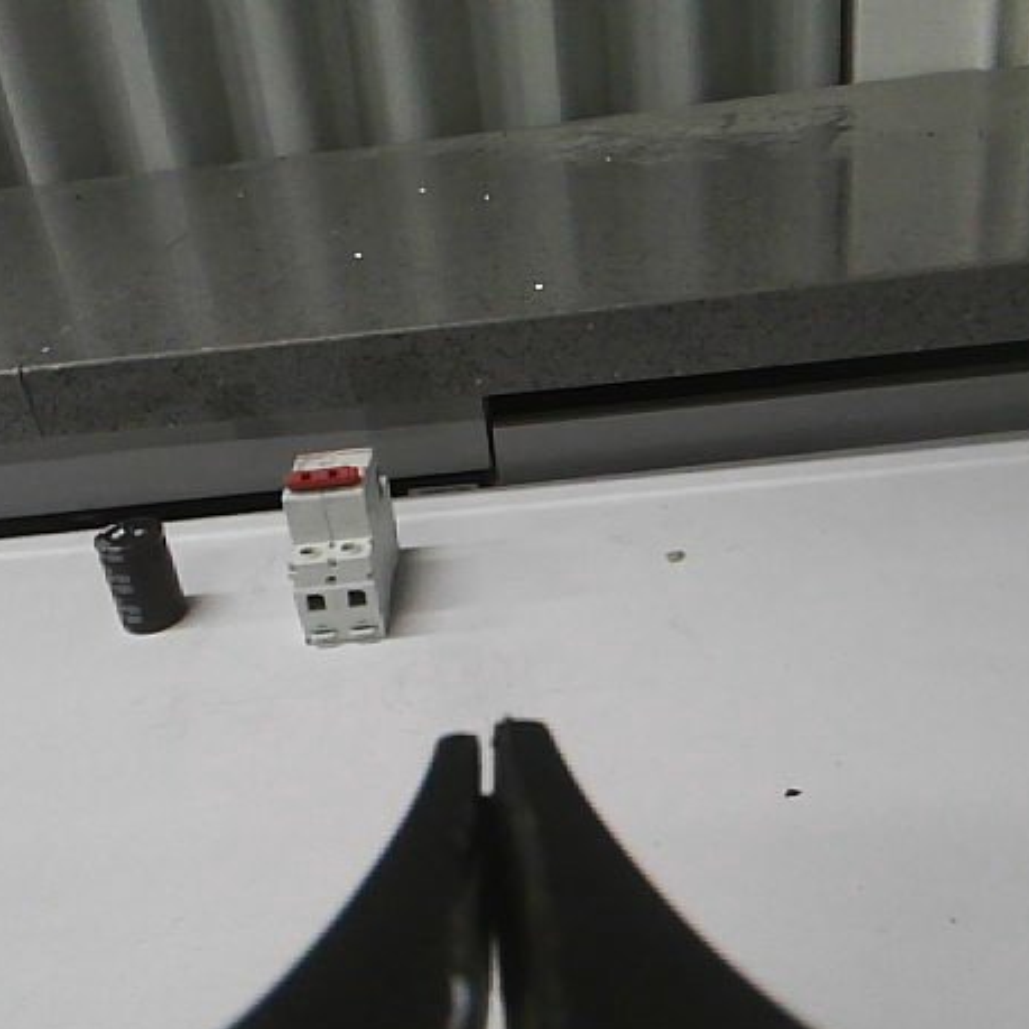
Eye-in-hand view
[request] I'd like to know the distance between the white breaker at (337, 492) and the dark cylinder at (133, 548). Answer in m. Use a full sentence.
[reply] The distance from the white breaker at (337, 492) to the dark cylinder at (133, 548) is 0.099 meters.
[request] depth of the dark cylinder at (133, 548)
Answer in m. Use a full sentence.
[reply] In camera coordinates, the dark cylinder at (133, 548) has a depth of 0.486 meters.
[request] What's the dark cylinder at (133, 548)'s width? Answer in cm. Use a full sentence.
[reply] The span of the dark cylinder at (133, 548) from edge to edge is 2.8 centimeters.
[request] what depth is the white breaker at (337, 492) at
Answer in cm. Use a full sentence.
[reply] The z-distance from the camera to the white breaker at (337, 492) is 46.1 centimeters.
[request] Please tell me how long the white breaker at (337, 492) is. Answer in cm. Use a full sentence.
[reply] In real life, the white breaker at (337, 492) is about 8.3 centimeters long.
